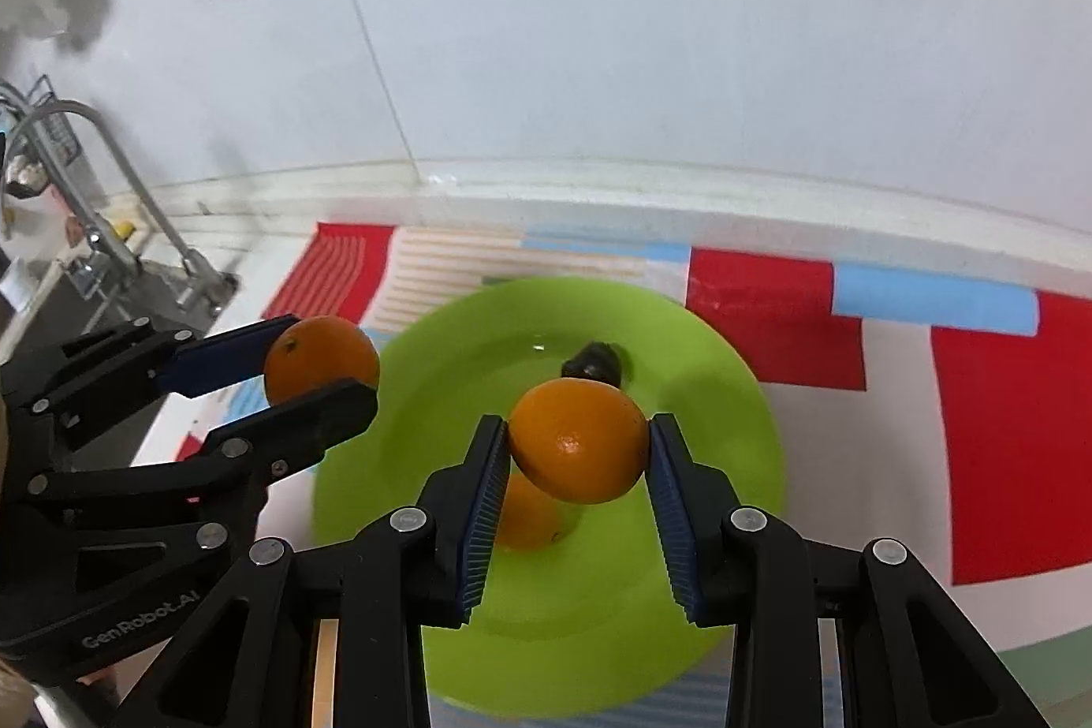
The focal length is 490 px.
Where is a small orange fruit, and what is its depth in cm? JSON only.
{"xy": [575, 432], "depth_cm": 10.4}
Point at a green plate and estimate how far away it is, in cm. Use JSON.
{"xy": [579, 625], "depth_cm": 16.1}
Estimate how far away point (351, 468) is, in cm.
21.2
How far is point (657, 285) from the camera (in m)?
0.270
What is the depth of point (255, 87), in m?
0.285
